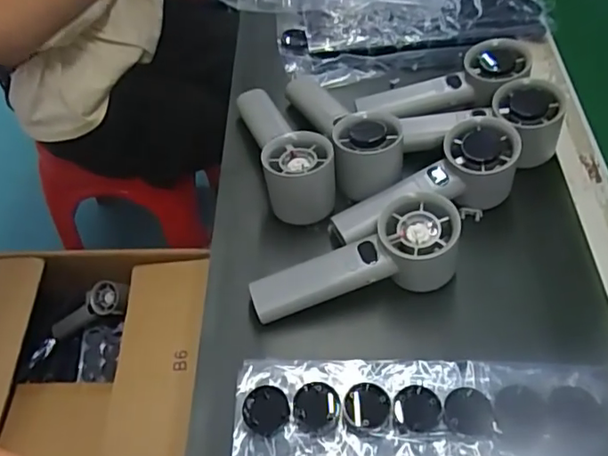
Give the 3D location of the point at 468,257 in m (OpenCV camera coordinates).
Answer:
(0.143, 0.026, 0.485)

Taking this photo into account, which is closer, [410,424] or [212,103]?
[410,424]

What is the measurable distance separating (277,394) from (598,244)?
28.9 centimetres

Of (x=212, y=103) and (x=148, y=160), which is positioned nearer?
(x=212, y=103)

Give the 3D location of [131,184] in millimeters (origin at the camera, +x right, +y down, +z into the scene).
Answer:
(-304, -76, 965)

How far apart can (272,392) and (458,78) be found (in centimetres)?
32.1

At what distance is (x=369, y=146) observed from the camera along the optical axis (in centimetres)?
43.9

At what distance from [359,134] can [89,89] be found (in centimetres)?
49.1

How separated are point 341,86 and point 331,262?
0.782 feet

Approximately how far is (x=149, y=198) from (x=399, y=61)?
567 millimetres

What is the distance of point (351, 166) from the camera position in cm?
43.8

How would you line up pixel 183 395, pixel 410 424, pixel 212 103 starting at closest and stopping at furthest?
pixel 410 424
pixel 212 103
pixel 183 395

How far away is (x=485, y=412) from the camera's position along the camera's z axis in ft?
1.149

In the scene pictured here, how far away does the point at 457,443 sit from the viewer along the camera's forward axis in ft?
1.115

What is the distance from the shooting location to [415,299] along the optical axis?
42.6 centimetres

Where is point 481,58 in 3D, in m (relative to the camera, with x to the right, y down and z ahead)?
(0.162, -0.155, 0.509)

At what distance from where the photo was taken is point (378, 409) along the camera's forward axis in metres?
0.349

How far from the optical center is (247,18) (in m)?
0.641

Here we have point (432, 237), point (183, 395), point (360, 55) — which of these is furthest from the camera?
point (183, 395)

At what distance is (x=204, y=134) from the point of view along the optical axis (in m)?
0.908

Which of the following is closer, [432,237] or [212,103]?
[432,237]

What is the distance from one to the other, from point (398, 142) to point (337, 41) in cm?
20.4

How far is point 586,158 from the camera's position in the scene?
0.506 m
